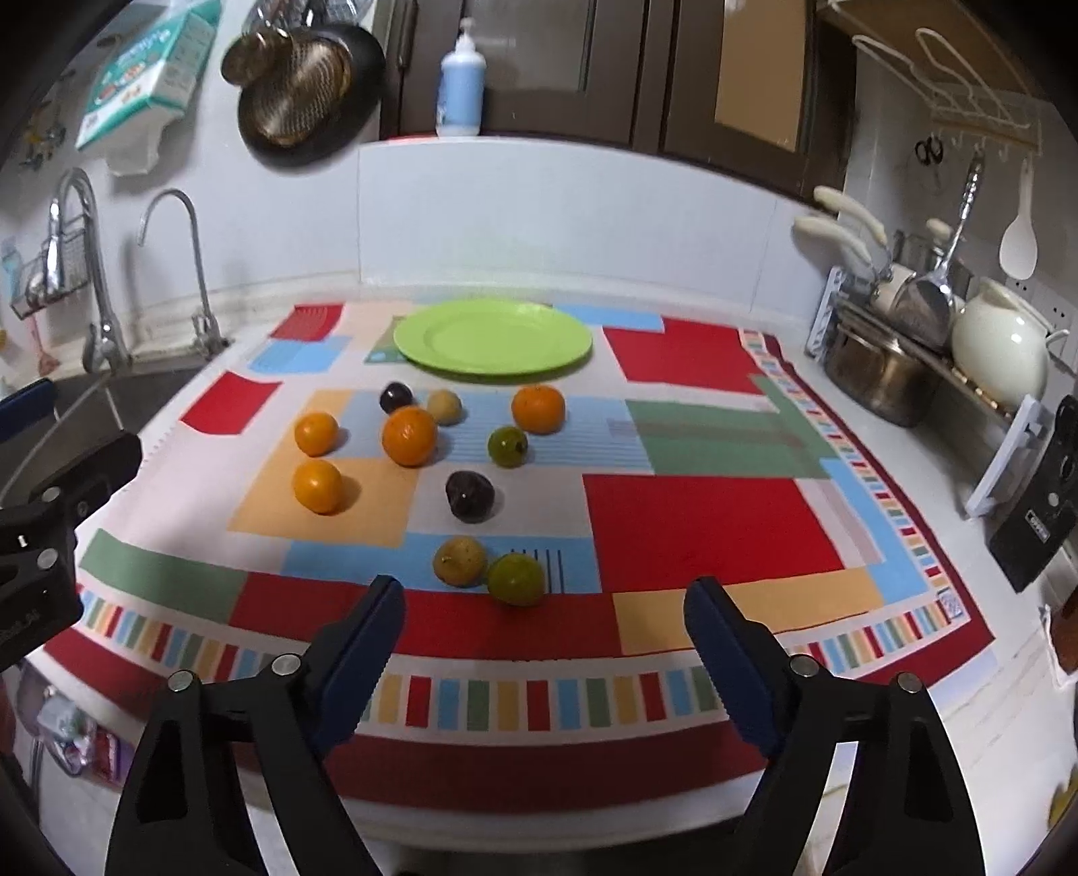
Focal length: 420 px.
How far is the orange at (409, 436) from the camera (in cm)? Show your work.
True size ≈ 4.1 cm
Edges: (409, 405), (409, 466)
Size in pixels = 466 - 405 = 61 px
Depth = focal length * true size / size in pixels = 420 * 4.1 / 61 = 28.2 cm
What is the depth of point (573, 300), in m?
0.54
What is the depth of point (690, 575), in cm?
22.8
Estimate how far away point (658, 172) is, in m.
0.43
